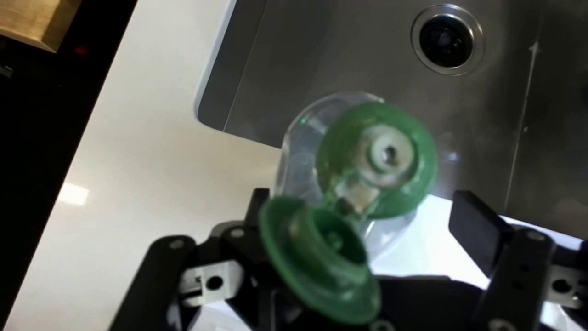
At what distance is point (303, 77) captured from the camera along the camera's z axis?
498 millimetres

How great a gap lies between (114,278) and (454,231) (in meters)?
0.264

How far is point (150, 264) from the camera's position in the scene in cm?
9.7

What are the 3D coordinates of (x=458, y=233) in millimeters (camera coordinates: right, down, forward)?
(74, 30, 153)

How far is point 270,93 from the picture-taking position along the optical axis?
0.490 meters

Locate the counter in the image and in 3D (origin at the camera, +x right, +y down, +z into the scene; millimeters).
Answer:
(142, 170), at (-134, 3, 294)

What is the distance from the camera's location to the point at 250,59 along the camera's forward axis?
0.494 m

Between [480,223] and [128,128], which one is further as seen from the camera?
[128,128]

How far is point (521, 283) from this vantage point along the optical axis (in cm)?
8.5

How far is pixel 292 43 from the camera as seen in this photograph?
1.653 feet

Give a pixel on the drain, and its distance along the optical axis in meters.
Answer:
(446, 40), 0.542 meters

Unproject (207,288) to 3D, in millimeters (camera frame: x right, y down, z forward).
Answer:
(-30, 41, 114)

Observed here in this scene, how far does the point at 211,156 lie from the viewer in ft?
0.984

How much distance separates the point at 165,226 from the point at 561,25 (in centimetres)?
65.1

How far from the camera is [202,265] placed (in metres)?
0.110

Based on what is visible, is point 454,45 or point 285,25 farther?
point 454,45

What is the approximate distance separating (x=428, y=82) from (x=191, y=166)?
390 mm

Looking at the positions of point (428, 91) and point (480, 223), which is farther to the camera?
point (428, 91)

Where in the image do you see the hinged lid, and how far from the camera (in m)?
[321, 262], 0.060 m

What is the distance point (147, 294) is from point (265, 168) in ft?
0.716

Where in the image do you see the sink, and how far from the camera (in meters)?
(331, 55), 0.508 meters
